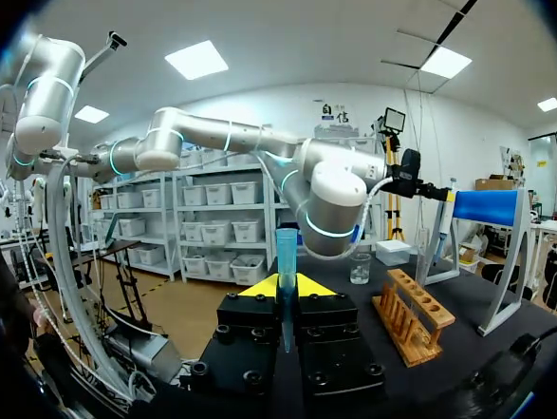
* **lens-to-point at (x=312, y=67) distance:** 6.7 feet
* **the point at (x=213, y=295) distance from lens:** 6.3 feet
* **true distance the point at (x=394, y=52) to the point at (x=312, y=67):** 3.5 feet
* **Euclidean distance the point at (x=213, y=295) to the point at (x=251, y=166):** 4.7 feet
* **distance from the point at (x=174, y=94) to the point at (x=279, y=199):** 7.7 feet
* **nearer item, the point at (x=394, y=52) vs the point at (x=174, y=94):** the point at (x=394, y=52)
* **camera-to-point at (x=279, y=199) distance:** 6.8 feet
